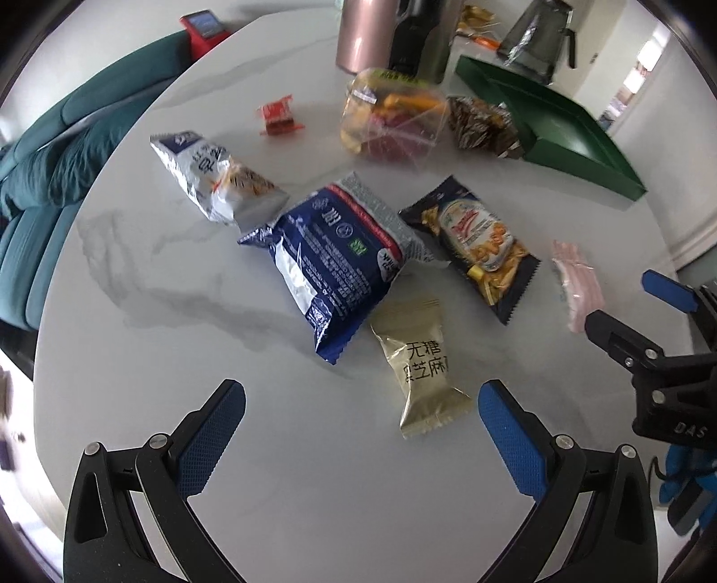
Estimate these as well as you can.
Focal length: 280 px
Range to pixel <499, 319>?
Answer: Approx. 14.6 centimeters
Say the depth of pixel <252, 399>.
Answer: Approx. 13.4 centimeters
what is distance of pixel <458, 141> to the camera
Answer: Approx. 19.8 centimeters
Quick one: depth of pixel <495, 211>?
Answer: Approx. 19.2 centimeters
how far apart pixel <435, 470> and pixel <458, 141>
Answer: Approx. 24.6 centimeters
